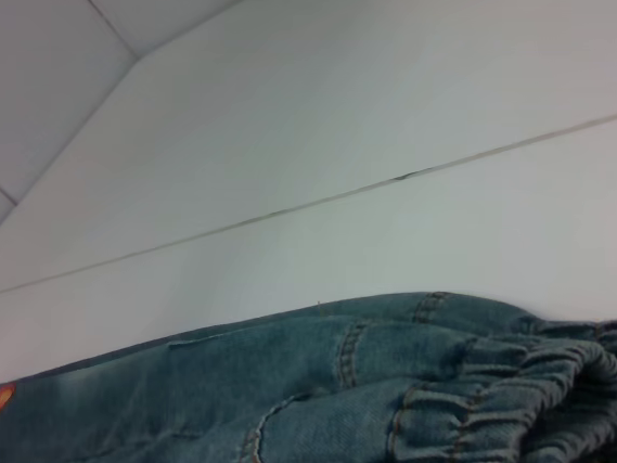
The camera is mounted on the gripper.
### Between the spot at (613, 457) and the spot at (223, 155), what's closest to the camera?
spot at (613, 457)

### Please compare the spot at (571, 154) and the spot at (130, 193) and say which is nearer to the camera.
spot at (571, 154)

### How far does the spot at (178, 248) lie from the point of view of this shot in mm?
554

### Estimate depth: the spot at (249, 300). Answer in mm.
435

